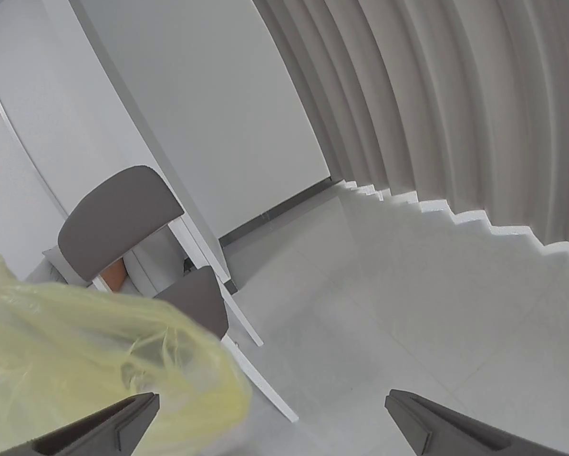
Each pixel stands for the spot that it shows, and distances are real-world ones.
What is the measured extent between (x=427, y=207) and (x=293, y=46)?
142.8 cm

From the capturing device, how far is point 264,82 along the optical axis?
182.8 centimetres

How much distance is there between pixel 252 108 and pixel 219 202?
772 mm

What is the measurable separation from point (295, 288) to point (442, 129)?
994 mm

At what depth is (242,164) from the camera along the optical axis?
1.930 m

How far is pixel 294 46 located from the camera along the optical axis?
5.288 feet

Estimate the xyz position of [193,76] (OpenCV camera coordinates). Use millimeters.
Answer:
(-644, -1141, 1662)

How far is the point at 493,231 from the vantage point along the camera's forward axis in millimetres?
924

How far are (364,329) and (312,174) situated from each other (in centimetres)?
155.7

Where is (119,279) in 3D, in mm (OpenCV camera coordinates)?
(-820, 231, 1061)

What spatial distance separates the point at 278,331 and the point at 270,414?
1.187 ft

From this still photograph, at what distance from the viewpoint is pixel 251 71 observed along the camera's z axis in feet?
5.831

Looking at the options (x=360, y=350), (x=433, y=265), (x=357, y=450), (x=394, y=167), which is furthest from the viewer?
(x=394, y=167)

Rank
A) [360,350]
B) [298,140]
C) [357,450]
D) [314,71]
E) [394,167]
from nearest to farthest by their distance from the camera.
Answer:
[357,450] → [360,350] → [394,167] → [314,71] → [298,140]

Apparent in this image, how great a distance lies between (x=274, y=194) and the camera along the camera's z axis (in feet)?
6.793

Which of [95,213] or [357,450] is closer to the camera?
[357,450]

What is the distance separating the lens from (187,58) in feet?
5.288

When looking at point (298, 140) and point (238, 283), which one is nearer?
point (238, 283)

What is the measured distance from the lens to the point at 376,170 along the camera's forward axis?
1612mm

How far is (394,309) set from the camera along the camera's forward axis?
82.6 centimetres

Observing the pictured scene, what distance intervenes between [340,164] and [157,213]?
1.633 m

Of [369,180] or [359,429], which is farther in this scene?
[369,180]

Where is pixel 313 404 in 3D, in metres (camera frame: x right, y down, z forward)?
(0.095, 0.523, 0.624)
